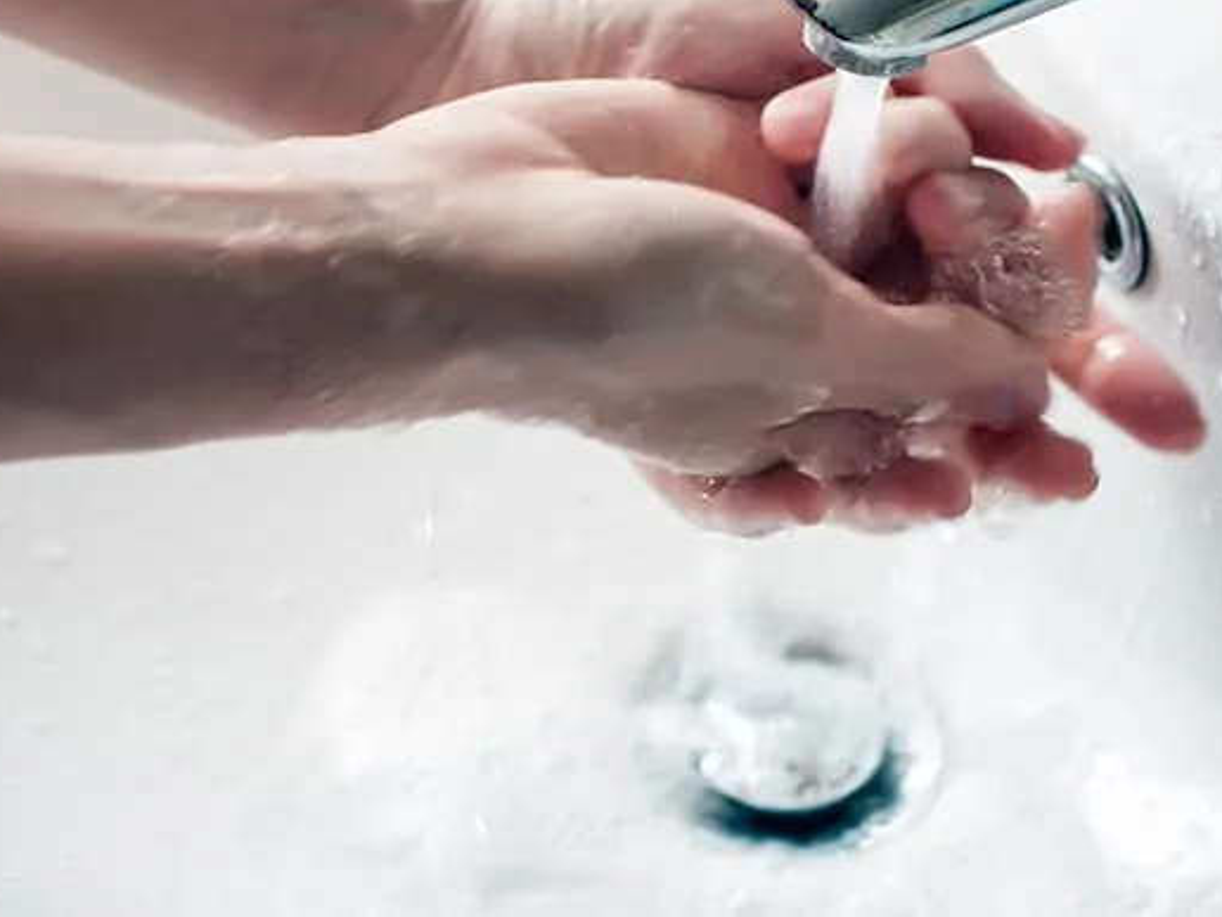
Length of the metal drain cover @ (782,735) (longest side) (millimeters)?
64 millimetres.
The metal drain cover @ (782,735) — depth (millimeters)?
808 millimetres.
